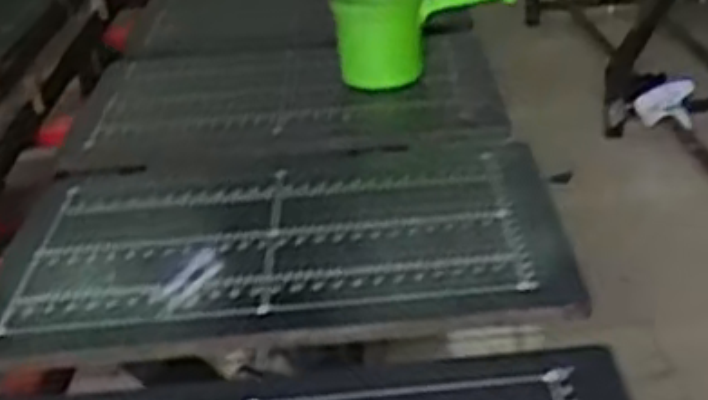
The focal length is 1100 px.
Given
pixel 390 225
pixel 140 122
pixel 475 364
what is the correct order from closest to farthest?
pixel 475 364 → pixel 390 225 → pixel 140 122

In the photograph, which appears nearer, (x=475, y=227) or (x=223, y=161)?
(x=475, y=227)

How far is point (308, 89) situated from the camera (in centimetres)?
168.5

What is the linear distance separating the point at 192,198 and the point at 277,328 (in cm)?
32.9

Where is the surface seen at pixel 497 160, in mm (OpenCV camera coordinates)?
(179, -50, 1366)

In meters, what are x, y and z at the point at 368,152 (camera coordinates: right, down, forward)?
(0.020, -0.064, 1.499)

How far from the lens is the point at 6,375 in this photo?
3.442 feet

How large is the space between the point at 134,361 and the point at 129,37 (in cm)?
185.8

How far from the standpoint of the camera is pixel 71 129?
1676 millimetres

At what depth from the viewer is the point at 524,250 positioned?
3.791 ft

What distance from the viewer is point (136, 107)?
167.2cm

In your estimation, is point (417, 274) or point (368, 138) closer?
point (417, 274)

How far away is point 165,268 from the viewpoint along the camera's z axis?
3.951 feet

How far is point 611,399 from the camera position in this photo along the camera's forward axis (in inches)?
35.88

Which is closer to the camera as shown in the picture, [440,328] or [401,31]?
[440,328]

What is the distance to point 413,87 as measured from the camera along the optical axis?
1.689 m

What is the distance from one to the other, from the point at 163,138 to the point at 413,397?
0.814 m

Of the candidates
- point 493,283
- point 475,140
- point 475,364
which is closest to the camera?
point 475,364

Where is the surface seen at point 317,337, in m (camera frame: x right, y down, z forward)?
(-0.034, 0.130, 1.048)

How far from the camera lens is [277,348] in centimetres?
103.3

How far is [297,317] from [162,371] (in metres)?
0.145

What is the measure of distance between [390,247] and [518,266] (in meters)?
0.149

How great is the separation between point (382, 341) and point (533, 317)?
0.146 metres
